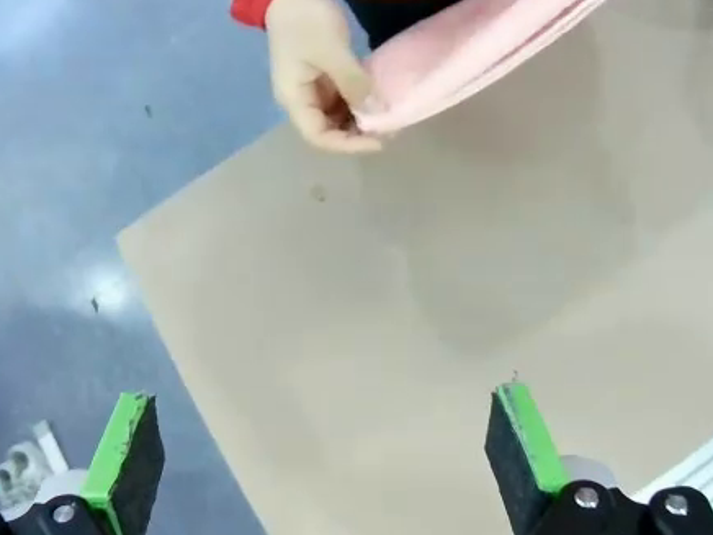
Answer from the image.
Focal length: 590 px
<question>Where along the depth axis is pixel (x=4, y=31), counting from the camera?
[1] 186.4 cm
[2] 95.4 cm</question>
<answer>1</answer>
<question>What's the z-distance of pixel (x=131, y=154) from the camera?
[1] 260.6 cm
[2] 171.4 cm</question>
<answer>2</answer>
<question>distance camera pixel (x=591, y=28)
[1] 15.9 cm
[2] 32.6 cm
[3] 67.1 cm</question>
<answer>3</answer>
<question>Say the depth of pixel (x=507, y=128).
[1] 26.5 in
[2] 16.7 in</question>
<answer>1</answer>
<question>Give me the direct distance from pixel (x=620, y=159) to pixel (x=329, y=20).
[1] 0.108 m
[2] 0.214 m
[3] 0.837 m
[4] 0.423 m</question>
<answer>4</answer>
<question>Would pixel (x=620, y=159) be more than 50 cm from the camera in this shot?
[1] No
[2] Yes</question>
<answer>2</answer>
